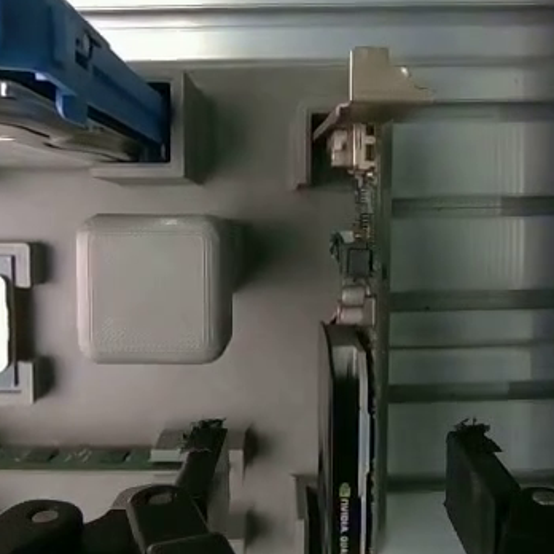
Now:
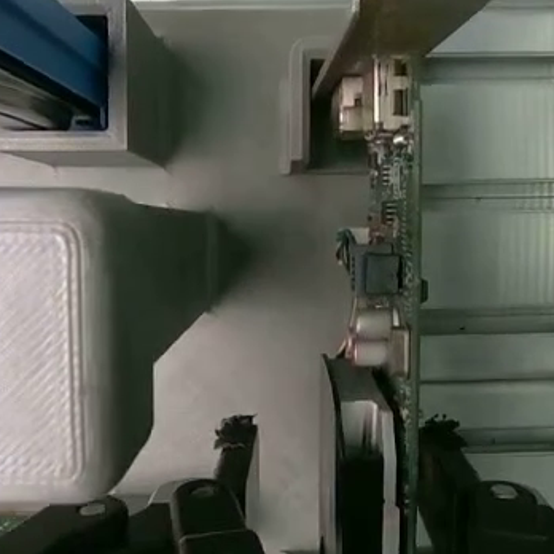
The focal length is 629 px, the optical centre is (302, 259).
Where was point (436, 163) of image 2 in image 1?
[406, 181]
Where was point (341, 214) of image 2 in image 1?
[333, 220]
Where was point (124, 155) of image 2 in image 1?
[180, 179]
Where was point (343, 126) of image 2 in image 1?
[334, 162]
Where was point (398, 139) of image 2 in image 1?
[369, 174]
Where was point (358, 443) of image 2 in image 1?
[344, 374]
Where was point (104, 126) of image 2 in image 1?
[166, 159]
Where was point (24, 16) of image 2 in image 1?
[131, 97]
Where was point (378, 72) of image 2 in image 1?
[355, 132]
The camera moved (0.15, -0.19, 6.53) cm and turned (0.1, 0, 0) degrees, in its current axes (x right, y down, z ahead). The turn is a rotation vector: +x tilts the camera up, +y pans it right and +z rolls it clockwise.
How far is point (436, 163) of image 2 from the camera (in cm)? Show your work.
In image 1: (406, 181)
Lens distortion: small
With the camera's turn undone = (406, 181) rotated by (-0.1, 0, 0) degrees = (406, 182)
Shift in x = 406 - 436 = -30 px
Pixels from centre = 406 - 302 = 104 px
Depth = (focal length * move right - pixels from centre * move ahead) / shift = (629 * 0.15 - 104 * 6.53) / (-30) = (94.35 - 679.12) / (-30) = -584.77 / (-30) = 19.5 cm
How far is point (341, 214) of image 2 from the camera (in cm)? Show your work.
In image 1: (333, 220)
Lens distortion: small
With the camera's turn undone = (333, 220) rotated by (-0.1, 0, 0) degrees = (333, 221)
Shift in x = 333 - 341 = -8 px, too small to triangulate
Depth: about 19.3 cm
